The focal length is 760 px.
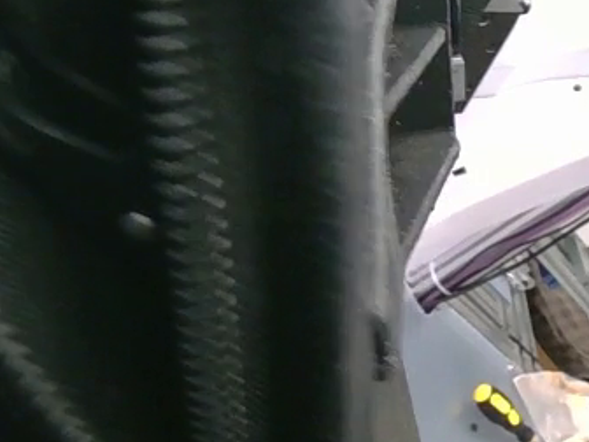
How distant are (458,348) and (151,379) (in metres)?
0.801

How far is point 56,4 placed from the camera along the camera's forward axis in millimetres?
60

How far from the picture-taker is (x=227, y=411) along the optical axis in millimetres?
62

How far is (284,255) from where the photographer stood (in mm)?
59

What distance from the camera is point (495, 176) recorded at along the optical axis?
1.374 feet

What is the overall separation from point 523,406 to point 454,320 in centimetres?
14.0

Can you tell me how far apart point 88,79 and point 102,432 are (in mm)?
26

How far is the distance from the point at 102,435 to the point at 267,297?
16 mm

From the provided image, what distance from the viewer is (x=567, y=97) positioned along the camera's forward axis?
419 mm

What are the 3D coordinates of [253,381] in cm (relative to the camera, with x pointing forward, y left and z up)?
(6.1, 0.3, -1.3)

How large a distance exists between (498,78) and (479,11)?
0.058 meters

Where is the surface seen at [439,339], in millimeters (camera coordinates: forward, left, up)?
(803, -156, -128)

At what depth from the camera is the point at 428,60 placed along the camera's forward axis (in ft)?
0.509

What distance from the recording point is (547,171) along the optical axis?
41.1 cm

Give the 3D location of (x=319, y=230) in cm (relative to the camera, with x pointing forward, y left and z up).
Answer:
(5.9, -0.2, -0.1)

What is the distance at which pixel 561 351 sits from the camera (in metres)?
1.665

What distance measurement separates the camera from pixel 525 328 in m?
1.038
